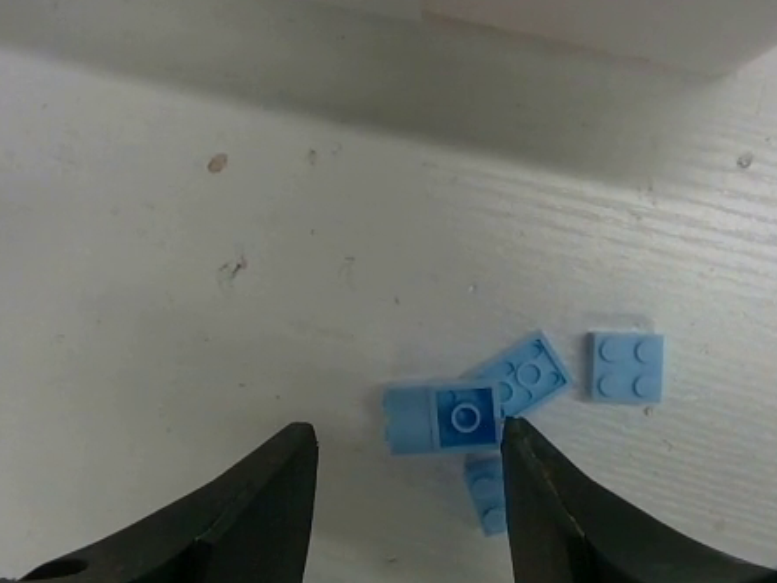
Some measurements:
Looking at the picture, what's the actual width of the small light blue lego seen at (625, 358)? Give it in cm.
1.6 centimetres, roughly.
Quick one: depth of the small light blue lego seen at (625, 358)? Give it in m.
The camera is 0.160 metres from the small light blue lego seen at (625, 358).
